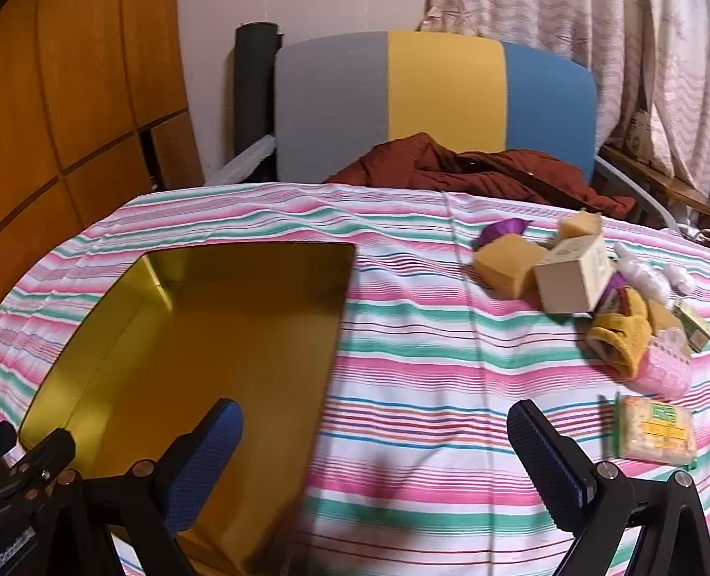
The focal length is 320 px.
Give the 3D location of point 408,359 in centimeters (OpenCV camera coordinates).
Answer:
(4.1, 5.6, 24.0)

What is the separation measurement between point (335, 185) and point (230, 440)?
475 millimetres

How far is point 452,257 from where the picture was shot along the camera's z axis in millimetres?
340

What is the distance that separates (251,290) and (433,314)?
18.5 centimetres

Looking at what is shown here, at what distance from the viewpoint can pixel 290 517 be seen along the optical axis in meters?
0.153

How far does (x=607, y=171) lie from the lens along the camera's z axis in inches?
30.33

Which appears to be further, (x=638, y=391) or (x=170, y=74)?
(x=170, y=74)

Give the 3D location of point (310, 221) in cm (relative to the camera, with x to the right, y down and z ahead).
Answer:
(-6.0, -9.0, 42.0)

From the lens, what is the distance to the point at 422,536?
5.37 inches

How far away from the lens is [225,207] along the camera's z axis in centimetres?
49.4

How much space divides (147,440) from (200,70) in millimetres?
1439

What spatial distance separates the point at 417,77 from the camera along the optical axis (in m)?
0.808

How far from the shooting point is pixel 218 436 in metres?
0.089

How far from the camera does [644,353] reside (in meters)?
0.179

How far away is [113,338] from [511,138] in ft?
3.608

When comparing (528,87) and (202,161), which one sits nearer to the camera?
(528,87)

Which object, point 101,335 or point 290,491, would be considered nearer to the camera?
point 290,491

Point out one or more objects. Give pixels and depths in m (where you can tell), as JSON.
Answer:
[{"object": "dark red cloth", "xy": [479, 164], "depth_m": 0.587}, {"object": "purple ribbon", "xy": [502, 231], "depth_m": 0.326}, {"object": "pink container", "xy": [664, 369]}, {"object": "white carton", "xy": [574, 276], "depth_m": 0.227}]
